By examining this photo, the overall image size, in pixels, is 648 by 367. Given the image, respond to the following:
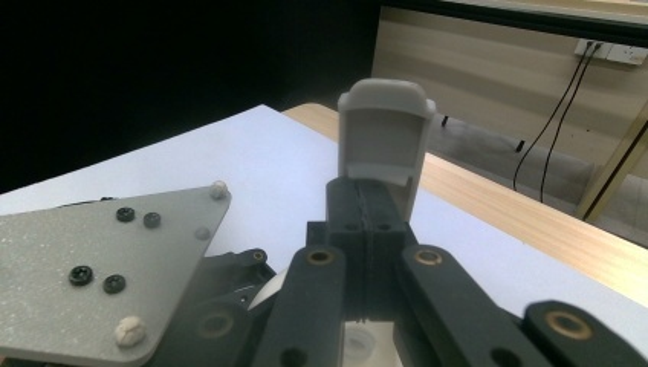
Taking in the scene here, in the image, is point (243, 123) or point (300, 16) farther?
point (300, 16)

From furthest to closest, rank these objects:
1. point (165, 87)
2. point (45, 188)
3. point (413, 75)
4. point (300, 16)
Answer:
point (413, 75), point (300, 16), point (165, 87), point (45, 188)

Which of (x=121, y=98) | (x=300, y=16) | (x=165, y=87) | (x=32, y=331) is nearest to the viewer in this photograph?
(x=32, y=331)

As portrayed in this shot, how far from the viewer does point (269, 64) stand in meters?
0.92

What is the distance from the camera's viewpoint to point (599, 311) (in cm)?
24.4

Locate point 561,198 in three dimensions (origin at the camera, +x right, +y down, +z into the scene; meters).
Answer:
(1.027, 0.065, 1.422)

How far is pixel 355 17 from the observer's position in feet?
3.75

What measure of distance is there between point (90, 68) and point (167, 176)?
386mm

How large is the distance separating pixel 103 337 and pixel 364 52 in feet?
4.37

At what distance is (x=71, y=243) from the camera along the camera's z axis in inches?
3.24

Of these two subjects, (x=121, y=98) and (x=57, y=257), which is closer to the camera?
(x=57, y=257)

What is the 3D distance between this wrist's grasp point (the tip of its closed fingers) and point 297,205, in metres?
0.23

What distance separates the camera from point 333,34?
1.08 m

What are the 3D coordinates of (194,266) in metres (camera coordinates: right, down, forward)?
(-0.033, 0.021, 0.084)

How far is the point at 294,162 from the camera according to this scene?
0.40 metres

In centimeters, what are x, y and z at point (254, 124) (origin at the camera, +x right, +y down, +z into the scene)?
(-9.8, -8.3, 47.2)

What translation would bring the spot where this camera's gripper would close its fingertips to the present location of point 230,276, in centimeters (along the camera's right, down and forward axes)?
(-5.4, 3.8, 4.8)

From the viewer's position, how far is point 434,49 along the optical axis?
4.407ft

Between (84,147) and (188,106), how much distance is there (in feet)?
0.75

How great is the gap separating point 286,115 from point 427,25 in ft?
3.43

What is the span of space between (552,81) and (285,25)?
935 millimetres

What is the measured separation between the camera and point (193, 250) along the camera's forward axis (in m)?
0.09

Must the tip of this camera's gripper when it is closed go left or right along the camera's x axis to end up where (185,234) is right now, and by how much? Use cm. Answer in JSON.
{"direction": "left", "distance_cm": 4.8}

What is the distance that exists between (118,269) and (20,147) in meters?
0.67

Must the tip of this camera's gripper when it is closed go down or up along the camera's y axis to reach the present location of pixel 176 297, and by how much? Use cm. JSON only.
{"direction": "down", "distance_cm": 2.1}

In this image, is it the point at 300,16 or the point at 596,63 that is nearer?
the point at 300,16

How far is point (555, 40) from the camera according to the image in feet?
3.56
